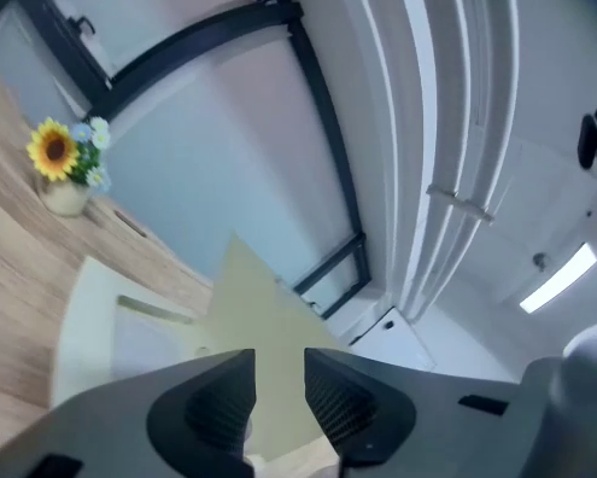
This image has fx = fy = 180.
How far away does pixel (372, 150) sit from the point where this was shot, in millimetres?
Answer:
926
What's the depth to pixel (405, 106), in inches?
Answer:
30.1
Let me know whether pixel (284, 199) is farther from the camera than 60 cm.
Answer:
Yes
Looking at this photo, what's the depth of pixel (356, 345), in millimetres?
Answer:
1897
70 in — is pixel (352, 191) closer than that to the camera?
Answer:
Yes
